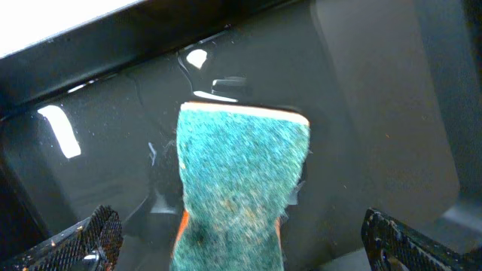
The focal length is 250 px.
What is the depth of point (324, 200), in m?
0.142
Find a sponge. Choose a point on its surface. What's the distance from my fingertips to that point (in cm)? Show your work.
Where the fingertips would meet: pixel (239, 222), depth ≈ 9.5 cm
Sponge: pixel (243, 143), depth ≈ 10.1 cm
Ahead = object depth - fingertip depth = 10.1 - 9.5 = 0.6 cm
Right of the fingertips ≈ 0.2 cm
Down from the fingertips ≈ -3.1 cm
Distance = √(ahead² + right² + down²) = √(0.6² + 0.2² + (-3.1)²) = 3.2 cm
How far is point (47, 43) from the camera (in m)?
0.082
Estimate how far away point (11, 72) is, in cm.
9.0
